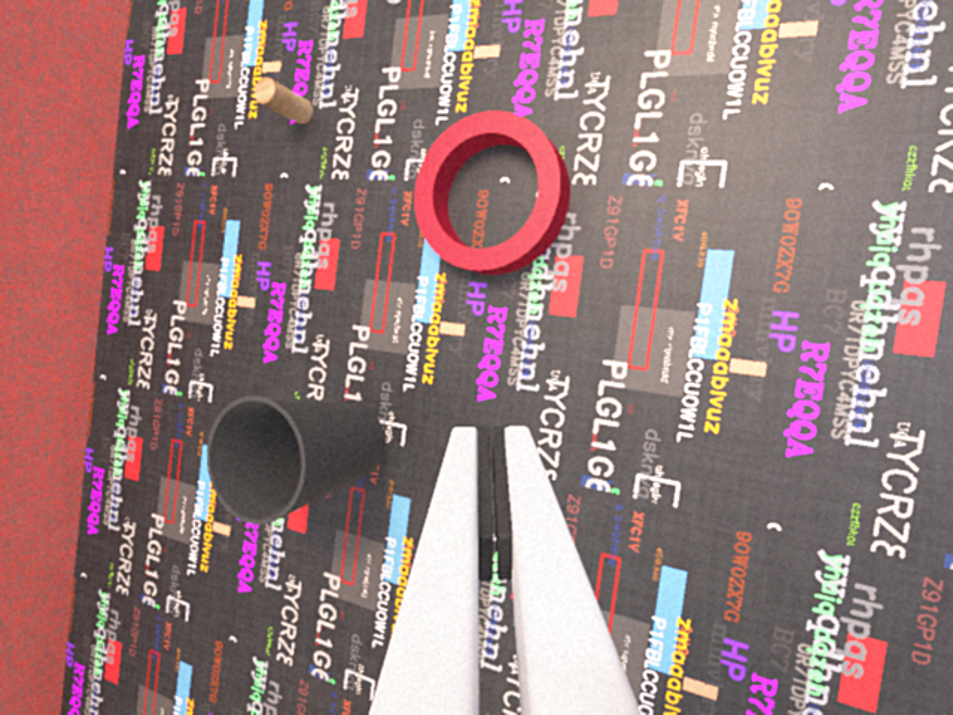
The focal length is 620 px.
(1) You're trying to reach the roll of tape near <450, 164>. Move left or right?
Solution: left
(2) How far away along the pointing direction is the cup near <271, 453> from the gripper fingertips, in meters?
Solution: ~0.258 meters
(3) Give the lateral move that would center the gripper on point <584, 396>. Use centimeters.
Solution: right: 6.7 centimeters
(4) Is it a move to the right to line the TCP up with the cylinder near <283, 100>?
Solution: no
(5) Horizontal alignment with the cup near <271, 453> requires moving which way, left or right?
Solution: left
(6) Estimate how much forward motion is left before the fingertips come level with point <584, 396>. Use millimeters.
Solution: ~245 millimeters
